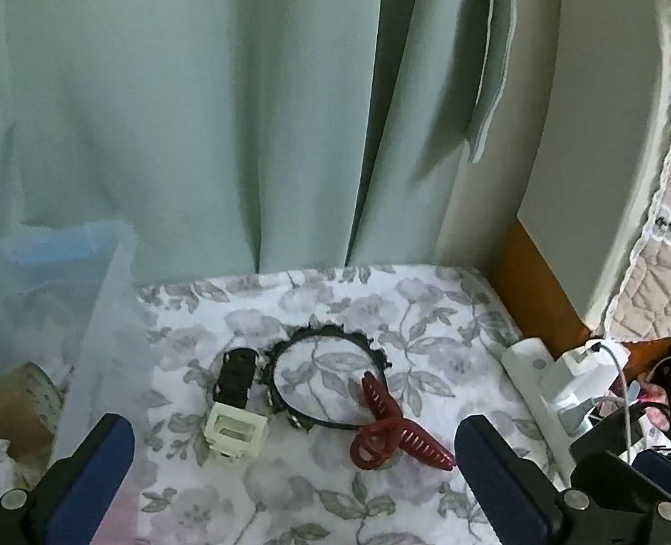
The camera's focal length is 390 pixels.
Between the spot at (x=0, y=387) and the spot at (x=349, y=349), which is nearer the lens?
spot at (x=0, y=387)

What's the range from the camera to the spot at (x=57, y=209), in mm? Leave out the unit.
353

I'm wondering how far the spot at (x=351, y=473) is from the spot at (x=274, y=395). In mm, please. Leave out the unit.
108

